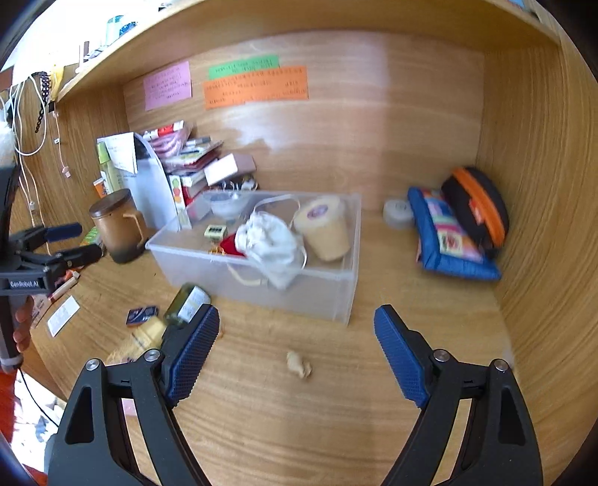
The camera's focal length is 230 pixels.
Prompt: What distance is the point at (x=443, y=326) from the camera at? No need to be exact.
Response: The z-distance from the camera to the point at (x=443, y=326) is 220mm.

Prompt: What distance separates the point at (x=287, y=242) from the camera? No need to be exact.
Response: The point at (x=287, y=242) is at a depth of 283mm.

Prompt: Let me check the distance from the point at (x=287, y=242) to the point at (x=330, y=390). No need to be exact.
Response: Measured point to point, the point at (x=287, y=242) and the point at (x=330, y=390) are 176mm apart.

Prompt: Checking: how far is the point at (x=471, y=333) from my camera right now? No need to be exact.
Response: Along the camera's viewing axis, the point at (x=471, y=333) is 203mm out.

